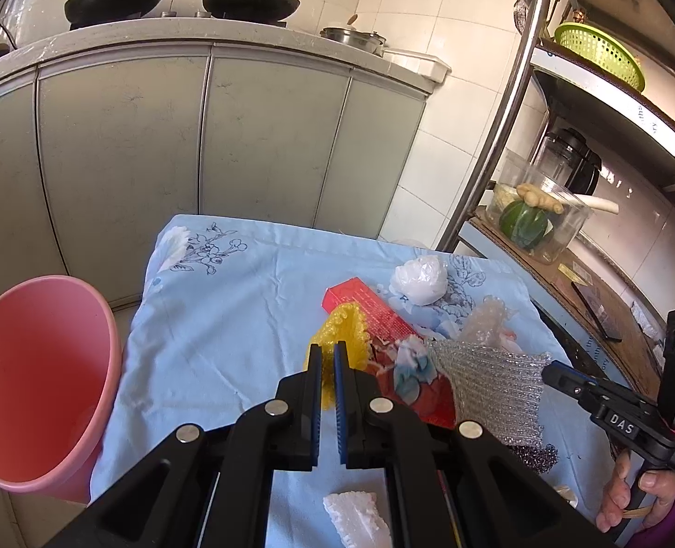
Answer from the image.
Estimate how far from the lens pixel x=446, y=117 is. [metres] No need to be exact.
0.87 metres.

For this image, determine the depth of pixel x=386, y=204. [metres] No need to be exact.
1.17 metres.

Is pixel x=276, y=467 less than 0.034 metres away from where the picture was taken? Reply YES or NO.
NO.

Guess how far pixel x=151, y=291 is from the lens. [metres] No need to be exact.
0.22 metres.

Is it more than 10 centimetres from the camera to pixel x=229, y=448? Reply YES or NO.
NO.

